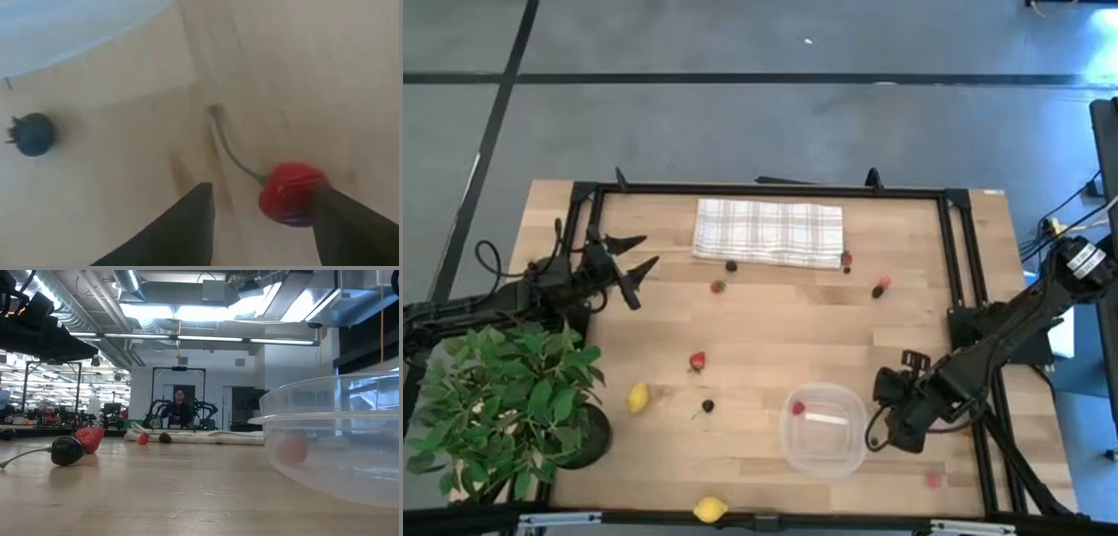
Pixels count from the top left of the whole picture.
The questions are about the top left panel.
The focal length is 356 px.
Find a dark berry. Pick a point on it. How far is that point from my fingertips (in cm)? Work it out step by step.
Where the fingertips would meet: at (269, 200), depth ≈ 10.9 cm
Dark berry: at (35, 133), depth ≈ 12.2 cm
Ahead = object depth − fingertip depth = 12.2 − 10.9 = 1.3 cm
Right of the fingertips ≈ -7.9 cm
Down from the fingertips ≈ -2.1 cm
Distance = √(ahead² + right² + down²) = √(1.3² + (-7.9)² + (-2.1)²) = 8.3 cm
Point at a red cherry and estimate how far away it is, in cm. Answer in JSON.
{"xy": [291, 191], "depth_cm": 11.6}
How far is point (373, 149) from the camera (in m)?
0.130
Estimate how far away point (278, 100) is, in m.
0.126
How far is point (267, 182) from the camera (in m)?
0.122
